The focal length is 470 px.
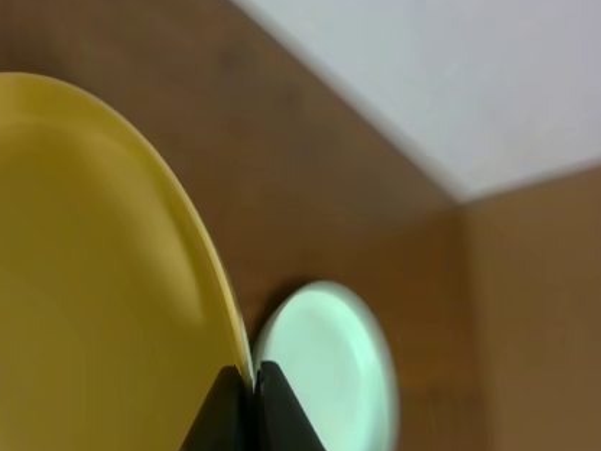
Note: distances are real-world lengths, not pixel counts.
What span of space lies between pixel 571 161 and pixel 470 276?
22.4 cm

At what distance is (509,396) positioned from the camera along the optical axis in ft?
2.309

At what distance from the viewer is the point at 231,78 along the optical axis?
46.3 centimetres

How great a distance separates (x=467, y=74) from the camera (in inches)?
23.88

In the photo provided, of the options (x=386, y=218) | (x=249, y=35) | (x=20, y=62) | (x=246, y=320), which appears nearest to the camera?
(x=20, y=62)

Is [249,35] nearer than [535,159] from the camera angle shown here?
Yes

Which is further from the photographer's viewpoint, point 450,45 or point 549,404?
point 549,404

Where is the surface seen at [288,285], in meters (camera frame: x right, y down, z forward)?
(-0.013, 0.057, 0.449)

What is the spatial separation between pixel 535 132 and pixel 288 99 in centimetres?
37.7

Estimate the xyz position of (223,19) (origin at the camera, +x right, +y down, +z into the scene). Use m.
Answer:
(-0.081, -0.212, 0.478)

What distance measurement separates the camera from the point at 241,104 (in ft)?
1.527

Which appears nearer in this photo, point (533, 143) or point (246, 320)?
point (246, 320)

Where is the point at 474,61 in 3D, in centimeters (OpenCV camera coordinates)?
(20.3, -19.4, 58.8)

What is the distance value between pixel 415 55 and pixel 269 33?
0.176 metres

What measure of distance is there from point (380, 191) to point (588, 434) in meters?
0.400

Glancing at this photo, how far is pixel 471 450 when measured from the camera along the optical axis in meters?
0.644

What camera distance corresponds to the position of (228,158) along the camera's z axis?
432mm

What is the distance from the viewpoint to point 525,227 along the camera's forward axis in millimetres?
781

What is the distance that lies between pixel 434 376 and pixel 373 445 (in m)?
0.170

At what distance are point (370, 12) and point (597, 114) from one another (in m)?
0.351

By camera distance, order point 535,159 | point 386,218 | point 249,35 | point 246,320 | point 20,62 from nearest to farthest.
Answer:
point 20,62
point 246,320
point 249,35
point 386,218
point 535,159

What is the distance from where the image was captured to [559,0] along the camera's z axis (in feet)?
1.693

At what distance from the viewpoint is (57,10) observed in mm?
326
